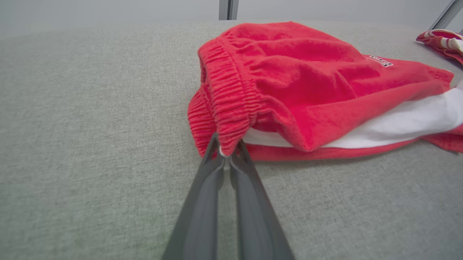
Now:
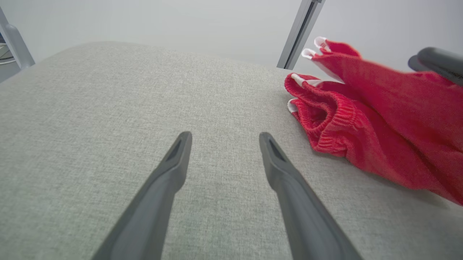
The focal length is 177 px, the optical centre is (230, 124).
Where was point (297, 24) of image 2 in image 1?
out of view
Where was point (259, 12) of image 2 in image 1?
out of view
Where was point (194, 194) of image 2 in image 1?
[103, 169]
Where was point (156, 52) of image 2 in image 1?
[58, 34]
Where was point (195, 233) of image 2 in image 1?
[106, 209]
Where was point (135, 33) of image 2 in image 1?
[47, 26]
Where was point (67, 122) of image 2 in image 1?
out of view
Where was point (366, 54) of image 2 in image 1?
out of view
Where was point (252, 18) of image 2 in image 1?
out of view
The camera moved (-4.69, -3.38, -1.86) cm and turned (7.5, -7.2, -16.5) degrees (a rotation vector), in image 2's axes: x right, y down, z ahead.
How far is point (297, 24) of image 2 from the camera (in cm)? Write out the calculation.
In image 1: out of view, so can't triangulate
Depth by eye ≈ 56.4 cm
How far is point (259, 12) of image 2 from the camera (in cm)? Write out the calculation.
In image 1: out of view, so can't triangulate
Depth by eye ≈ 54.1 cm
